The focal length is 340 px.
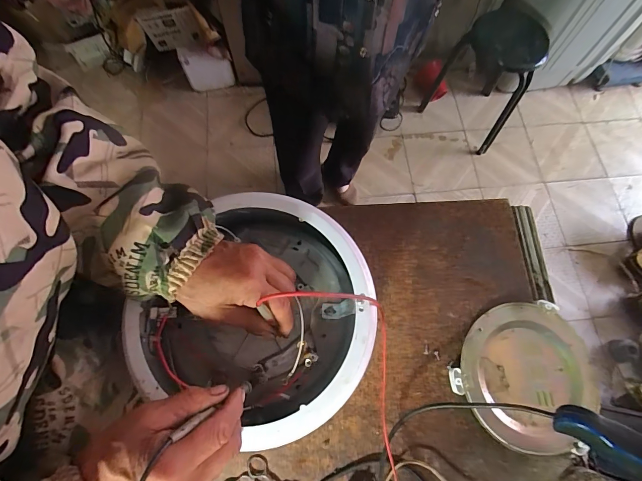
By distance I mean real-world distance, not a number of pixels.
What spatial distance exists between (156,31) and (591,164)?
1760 millimetres

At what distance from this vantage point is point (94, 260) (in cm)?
30.0

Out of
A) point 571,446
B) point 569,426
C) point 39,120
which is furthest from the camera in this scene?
point 571,446

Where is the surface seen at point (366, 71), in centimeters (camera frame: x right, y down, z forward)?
(7.7, -28.6, 58.1)

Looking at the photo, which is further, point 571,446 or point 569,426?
point 571,446

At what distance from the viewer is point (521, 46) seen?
104.3cm

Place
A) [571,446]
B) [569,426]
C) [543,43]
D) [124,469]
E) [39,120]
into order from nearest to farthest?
[124,469] < [39,120] < [569,426] < [571,446] < [543,43]

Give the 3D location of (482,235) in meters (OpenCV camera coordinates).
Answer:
(0.267, -0.008, 0.567)

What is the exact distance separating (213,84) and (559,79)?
1.449 meters

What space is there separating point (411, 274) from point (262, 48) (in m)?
0.502

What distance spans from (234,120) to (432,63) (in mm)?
785

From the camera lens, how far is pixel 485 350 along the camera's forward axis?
51.4 cm

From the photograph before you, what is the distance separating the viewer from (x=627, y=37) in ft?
4.346

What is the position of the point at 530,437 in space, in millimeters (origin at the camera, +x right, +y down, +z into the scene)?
(294, 277, 481)

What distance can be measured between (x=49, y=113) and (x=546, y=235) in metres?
1.558

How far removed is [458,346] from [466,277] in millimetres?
109

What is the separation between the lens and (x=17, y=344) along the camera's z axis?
0.750 feet

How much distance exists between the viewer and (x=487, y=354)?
1.686 feet

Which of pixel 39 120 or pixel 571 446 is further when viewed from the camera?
pixel 571 446

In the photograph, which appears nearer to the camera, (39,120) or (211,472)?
(211,472)

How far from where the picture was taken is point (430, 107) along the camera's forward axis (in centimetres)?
140.5

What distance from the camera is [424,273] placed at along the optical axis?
55.0cm

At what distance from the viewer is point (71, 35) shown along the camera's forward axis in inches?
57.45
